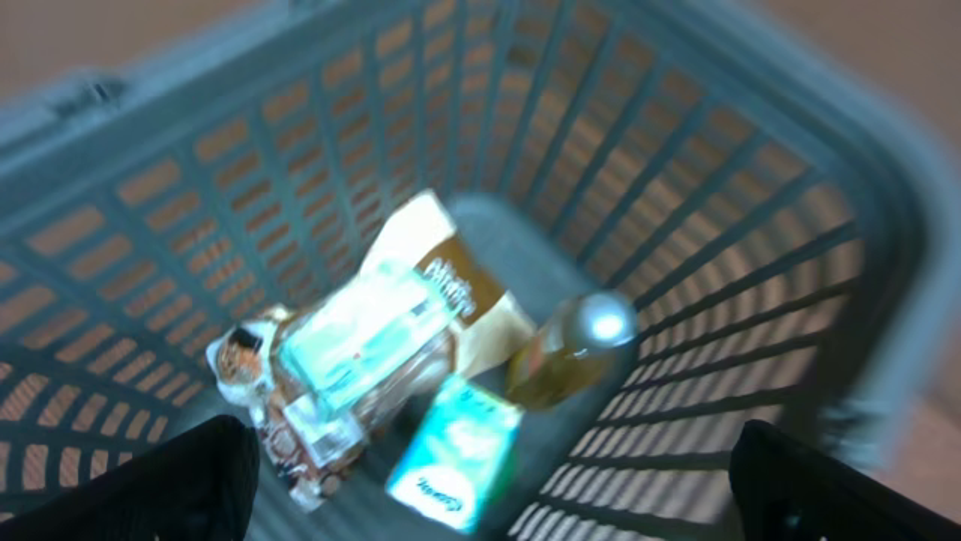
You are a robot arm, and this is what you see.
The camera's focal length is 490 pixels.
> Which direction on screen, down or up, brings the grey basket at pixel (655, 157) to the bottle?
down
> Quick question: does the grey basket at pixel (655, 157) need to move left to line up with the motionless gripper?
Yes
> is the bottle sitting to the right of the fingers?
Yes
